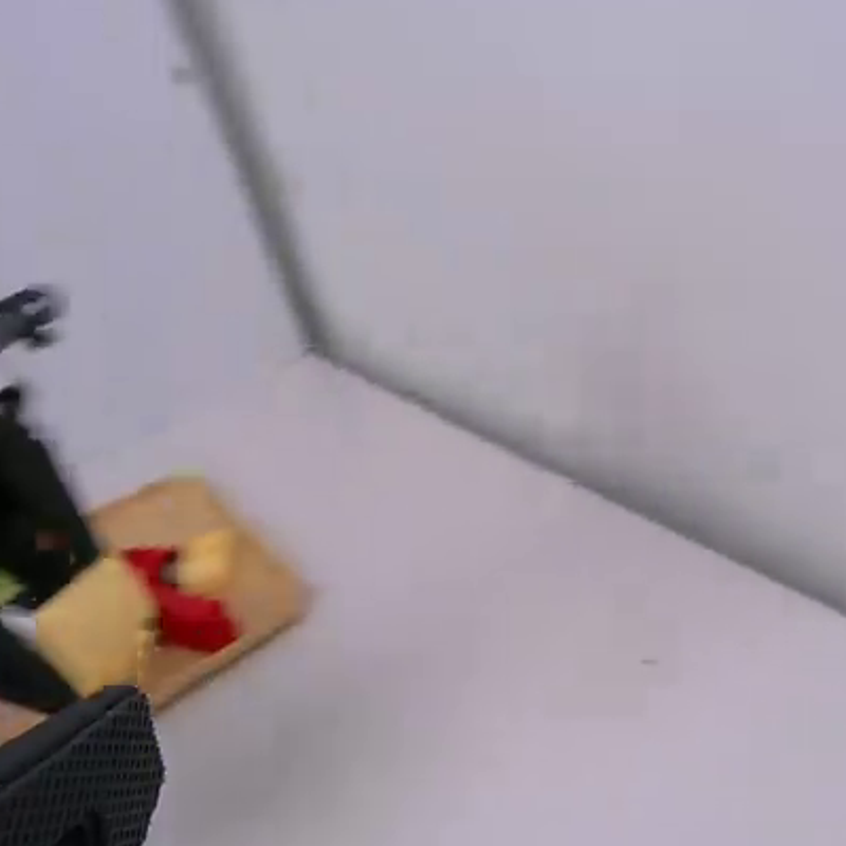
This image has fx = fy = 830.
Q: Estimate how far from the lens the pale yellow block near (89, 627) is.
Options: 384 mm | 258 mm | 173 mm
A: 258 mm
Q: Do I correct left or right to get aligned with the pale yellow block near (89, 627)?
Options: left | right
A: left
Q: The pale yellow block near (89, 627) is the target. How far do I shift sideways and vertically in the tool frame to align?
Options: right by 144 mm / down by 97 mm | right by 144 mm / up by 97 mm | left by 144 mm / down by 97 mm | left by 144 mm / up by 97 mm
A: left by 144 mm / down by 97 mm
